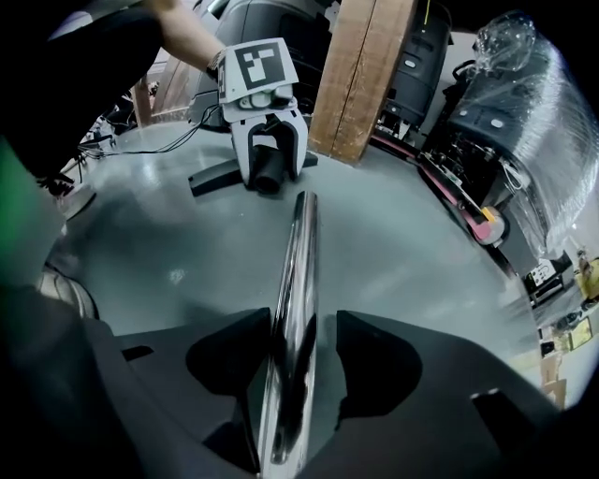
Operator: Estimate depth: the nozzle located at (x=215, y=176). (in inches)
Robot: 7 inches
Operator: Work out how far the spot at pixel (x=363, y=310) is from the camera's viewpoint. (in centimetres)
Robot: 12 centimetres
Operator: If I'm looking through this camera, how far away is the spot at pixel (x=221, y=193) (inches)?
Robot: 8 inches
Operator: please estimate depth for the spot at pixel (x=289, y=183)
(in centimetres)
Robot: 23 centimetres
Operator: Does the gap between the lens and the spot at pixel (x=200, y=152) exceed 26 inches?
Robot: no
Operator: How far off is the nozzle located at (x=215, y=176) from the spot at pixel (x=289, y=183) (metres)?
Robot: 0.12 metres
